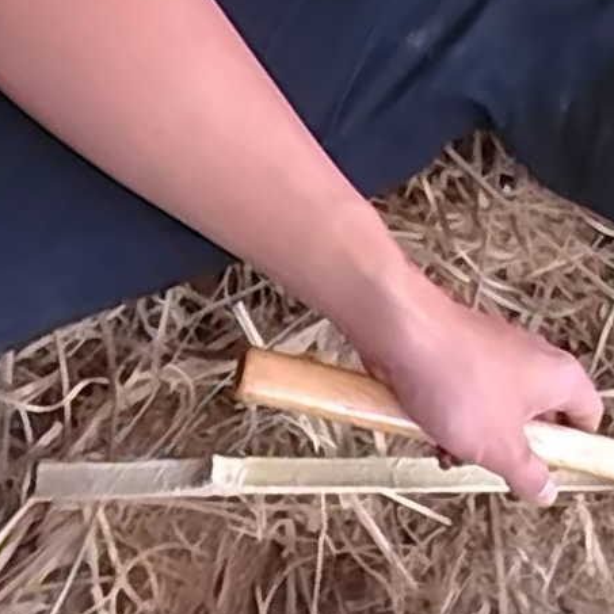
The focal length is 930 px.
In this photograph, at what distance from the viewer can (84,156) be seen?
0.393 meters

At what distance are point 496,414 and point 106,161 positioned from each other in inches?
7.78

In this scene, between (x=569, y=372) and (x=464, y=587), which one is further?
(x=464, y=587)

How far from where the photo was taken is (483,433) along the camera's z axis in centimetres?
40.4

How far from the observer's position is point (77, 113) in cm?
37.4

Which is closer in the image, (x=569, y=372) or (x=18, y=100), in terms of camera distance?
(x=18, y=100)

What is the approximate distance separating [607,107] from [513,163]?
0.096m

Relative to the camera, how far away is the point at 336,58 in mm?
433

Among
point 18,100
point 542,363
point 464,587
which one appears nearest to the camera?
point 18,100

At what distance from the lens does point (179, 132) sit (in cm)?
37.0

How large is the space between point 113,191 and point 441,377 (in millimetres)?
161

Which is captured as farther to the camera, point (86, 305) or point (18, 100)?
point (86, 305)

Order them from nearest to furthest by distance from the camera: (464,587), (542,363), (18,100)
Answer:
1. (18,100)
2. (542,363)
3. (464,587)

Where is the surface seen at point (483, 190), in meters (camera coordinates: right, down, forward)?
(0.105, -0.069, 0.541)

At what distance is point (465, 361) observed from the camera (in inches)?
15.72

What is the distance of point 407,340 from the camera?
0.395 metres

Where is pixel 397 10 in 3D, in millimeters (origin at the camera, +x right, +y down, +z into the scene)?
(43, -137, 424)

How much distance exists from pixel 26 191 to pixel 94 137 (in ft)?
0.141

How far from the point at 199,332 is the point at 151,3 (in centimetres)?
25.6

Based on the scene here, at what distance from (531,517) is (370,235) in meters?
0.243

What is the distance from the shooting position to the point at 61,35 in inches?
14.24

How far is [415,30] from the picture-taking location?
0.426 metres

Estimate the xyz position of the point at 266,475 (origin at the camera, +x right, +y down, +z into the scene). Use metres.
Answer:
(-0.021, 0.091, 0.513)
